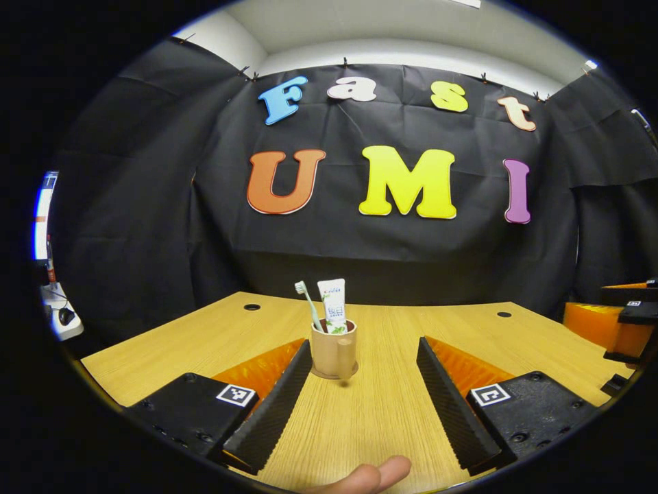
distance from the coaster at pixel (335,374) to the spot at (399,365) is roughly 0.125m
distance from the spot at (258,225) to the spot at (380,200) is roughly 0.450m
distance from the spot at (433,242) to the spot at (360,376) is roughly 0.571m
